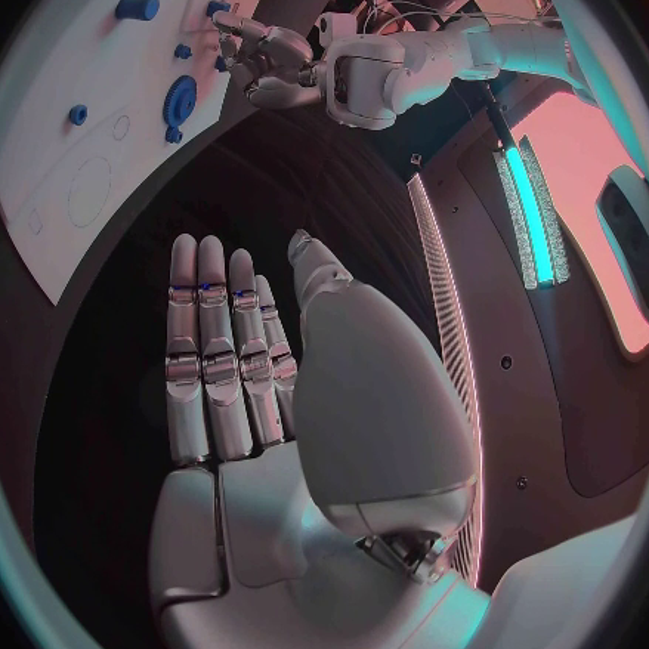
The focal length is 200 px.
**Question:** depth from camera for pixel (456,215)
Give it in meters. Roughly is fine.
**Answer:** Somewhere near 1.76 meters.

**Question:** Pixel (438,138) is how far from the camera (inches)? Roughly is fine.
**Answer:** Close to 90 inches.

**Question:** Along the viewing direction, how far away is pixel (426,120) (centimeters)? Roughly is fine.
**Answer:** About 216 centimeters.

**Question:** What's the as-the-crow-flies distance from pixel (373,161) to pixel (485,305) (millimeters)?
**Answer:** About 1786 millimeters apart.

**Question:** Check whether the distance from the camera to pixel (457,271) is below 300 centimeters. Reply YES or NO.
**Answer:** YES.

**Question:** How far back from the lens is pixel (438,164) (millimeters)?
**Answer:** About 2310 millimeters from the camera.

